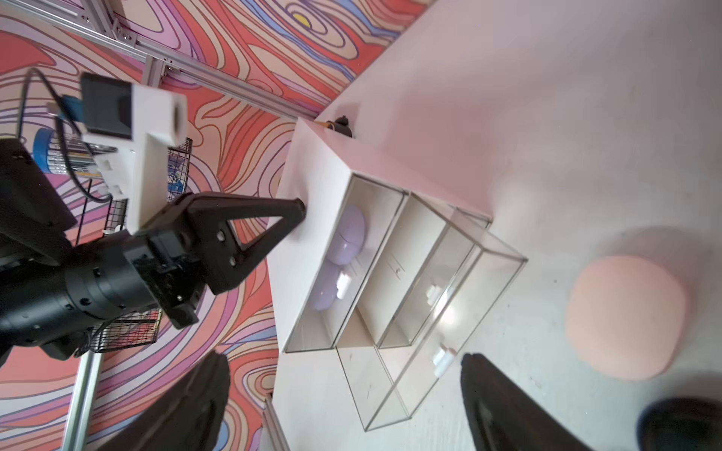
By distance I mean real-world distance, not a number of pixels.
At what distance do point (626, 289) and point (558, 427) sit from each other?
0.12 m

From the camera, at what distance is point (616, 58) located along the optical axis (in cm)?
16.7

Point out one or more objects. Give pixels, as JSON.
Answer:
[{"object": "lowest drawer", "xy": [390, 386]}]

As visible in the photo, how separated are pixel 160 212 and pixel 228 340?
554 millimetres

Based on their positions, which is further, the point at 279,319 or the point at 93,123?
the point at 279,319

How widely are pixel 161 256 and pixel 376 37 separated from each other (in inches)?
18.26

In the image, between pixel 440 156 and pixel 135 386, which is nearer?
pixel 440 156

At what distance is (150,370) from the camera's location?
54.5 centimetres

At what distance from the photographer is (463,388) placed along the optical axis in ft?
0.31

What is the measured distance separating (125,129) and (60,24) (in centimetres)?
59.0

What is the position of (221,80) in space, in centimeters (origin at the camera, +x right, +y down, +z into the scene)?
(-29.9, -31.4, 58.8)

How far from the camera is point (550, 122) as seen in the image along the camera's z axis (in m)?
0.19

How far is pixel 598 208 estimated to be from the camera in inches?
6.39

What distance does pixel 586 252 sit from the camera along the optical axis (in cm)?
16.4

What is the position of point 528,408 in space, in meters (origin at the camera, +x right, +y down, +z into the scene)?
(0.047, 0.045, 0.067)

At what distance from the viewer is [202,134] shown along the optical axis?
1.909 ft

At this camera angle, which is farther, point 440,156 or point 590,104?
point 440,156

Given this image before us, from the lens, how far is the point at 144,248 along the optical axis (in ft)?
0.49
